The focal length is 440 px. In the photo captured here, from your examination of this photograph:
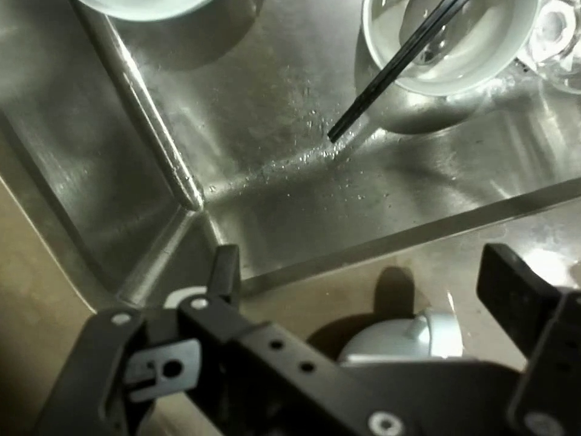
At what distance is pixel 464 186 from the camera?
39.3 cm

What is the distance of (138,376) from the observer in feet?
0.33

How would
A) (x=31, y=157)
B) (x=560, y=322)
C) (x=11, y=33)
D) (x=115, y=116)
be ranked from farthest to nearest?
(x=115, y=116) > (x=11, y=33) > (x=31, y=157) > (x=560, y=322)

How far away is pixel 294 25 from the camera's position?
1.211 ft

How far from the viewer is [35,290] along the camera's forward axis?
0.848 feet

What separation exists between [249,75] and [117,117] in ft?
0.38

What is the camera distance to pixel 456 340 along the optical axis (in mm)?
191

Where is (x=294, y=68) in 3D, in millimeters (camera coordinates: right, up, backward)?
(3, 129, -381)

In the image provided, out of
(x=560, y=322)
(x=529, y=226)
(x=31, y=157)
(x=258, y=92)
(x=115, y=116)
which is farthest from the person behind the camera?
(x=258, y=92)

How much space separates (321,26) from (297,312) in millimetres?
241

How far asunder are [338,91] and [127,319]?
319mm

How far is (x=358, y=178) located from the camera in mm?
403

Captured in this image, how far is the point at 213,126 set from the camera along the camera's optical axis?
1.316 ft

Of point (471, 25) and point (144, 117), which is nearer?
point (471, 25)

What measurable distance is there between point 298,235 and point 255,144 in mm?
94

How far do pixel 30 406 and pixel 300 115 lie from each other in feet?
0.99

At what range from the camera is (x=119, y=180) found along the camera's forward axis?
338 mm

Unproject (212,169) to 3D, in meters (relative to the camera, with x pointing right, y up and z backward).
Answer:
(-0.074, 0.046, -0.414)

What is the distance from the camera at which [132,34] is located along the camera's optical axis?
37.5 cm

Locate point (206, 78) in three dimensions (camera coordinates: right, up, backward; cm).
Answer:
(-7.4, 12.2, -38.7)

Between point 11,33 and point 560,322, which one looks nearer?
point 560,322

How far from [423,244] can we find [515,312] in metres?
0.10

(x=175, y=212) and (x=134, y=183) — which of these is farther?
(x=175, y=212)
